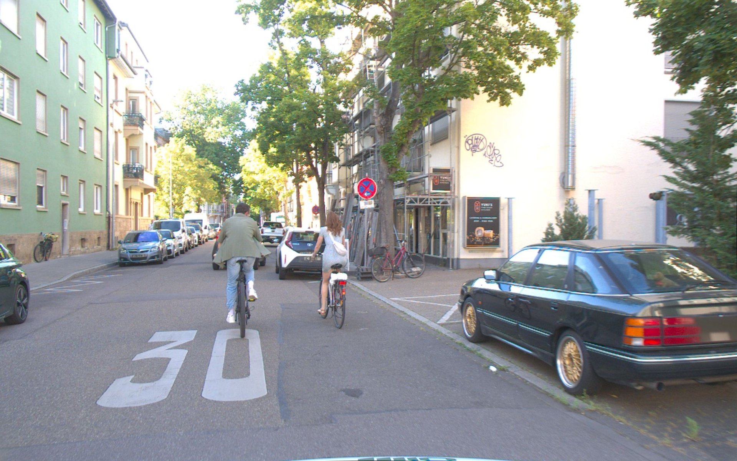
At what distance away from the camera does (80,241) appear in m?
30.8

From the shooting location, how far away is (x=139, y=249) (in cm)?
2571

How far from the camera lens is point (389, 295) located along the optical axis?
1426 cm

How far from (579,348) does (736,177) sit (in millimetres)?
5314

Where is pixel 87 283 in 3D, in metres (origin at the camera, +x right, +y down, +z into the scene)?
(-8.09, 1.53, 17.46)

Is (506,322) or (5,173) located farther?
(5,173)

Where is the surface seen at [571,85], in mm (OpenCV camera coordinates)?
(6580, -4489, 20679)

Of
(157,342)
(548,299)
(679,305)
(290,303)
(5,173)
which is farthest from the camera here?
(5,173)

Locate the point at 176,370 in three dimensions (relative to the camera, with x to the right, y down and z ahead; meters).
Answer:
(-2.10, 1.46, 6.59)

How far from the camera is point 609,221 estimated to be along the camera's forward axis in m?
21.4

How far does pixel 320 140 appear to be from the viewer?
32.7 m

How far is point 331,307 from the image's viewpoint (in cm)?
1022

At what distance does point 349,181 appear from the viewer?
1626 inches

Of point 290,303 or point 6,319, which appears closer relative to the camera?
point 6,319

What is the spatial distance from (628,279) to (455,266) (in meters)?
14.9

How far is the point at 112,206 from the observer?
38.2 m

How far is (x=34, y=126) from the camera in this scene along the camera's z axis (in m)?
24.2

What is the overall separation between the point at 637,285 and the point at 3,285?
29.4 ft

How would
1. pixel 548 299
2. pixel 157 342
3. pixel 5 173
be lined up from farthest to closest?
pixel 5 173 → pixel 157 342 → pixel 548 299

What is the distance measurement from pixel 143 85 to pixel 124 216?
9.21 m

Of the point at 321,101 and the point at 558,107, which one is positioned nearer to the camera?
the point at 558,107

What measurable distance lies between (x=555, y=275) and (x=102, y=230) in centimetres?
3371

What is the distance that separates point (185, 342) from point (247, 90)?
90.4ft
